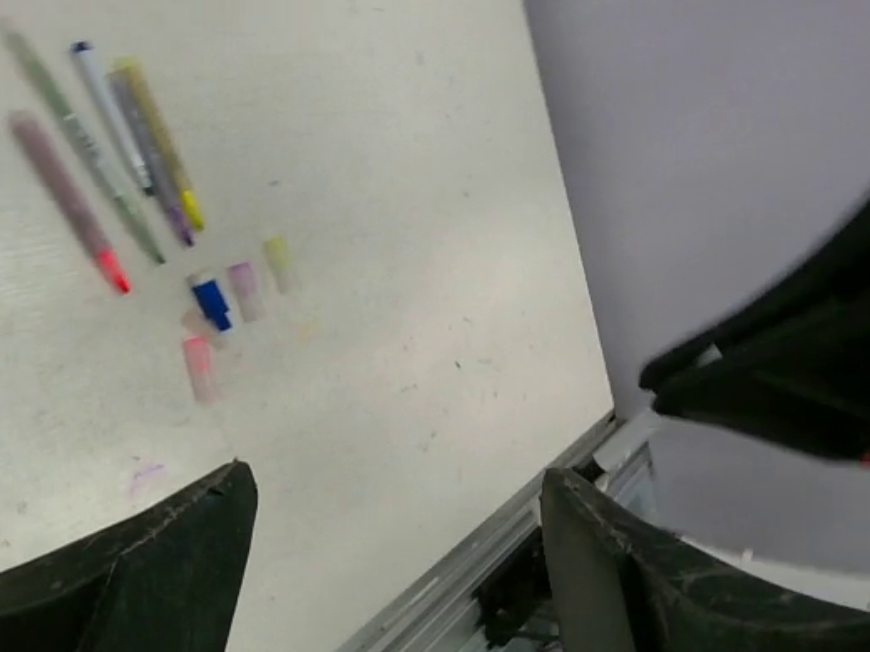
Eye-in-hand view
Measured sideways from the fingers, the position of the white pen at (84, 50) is 18.9cm left.
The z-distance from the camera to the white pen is 37.2cm.
